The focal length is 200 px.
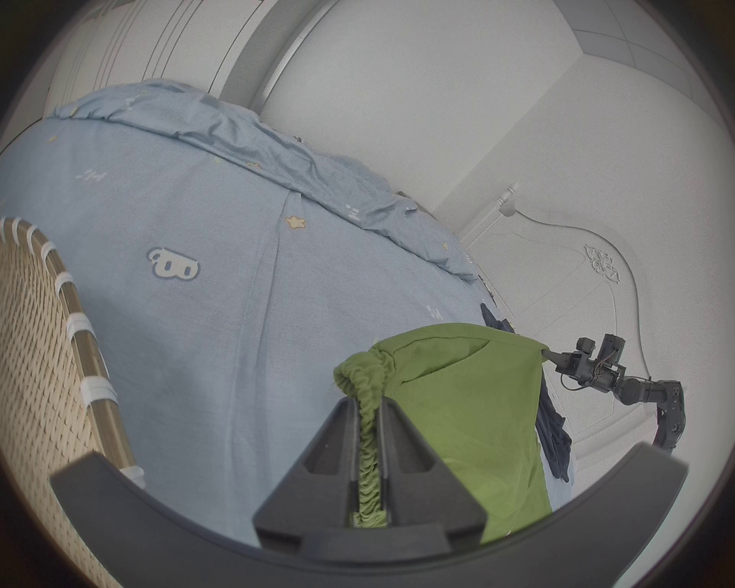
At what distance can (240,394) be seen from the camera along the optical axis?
0.370 ft

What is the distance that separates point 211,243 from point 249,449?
0.189m

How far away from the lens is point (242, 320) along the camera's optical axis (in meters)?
0.147

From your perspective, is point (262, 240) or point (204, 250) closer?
point (204, 250)

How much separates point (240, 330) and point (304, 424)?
0.288 ft

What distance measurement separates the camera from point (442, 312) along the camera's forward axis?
1.346ft

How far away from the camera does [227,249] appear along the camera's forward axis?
17.9cm

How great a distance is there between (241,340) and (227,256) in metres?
0.093

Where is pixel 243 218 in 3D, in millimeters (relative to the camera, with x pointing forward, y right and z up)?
(221, -159, 98)

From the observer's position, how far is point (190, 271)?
0.138 m

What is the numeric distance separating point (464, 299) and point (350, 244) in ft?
1.406

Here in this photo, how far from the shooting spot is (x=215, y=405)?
9.7 cm

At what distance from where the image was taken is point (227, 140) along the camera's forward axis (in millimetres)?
280

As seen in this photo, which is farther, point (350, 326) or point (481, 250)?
point (481, 250)

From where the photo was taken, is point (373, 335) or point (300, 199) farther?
point (300, 199)

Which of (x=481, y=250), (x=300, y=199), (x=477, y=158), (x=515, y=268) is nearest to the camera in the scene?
(x=300, y=199)

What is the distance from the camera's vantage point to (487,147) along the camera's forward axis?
124.0 centimetres

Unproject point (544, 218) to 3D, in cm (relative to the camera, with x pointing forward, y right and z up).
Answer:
(80.8, 96.0, 41.3)

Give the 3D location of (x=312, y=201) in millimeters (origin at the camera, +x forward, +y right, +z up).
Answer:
(374, -110, 190)

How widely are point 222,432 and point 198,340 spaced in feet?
0.217

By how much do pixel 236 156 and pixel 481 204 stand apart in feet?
4.795

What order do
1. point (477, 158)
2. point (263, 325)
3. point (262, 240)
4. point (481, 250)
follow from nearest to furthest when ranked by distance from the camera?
point (263, 325), point (262, 240), point (481, 250), point (477, 158)

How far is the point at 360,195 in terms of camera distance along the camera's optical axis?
447 mm
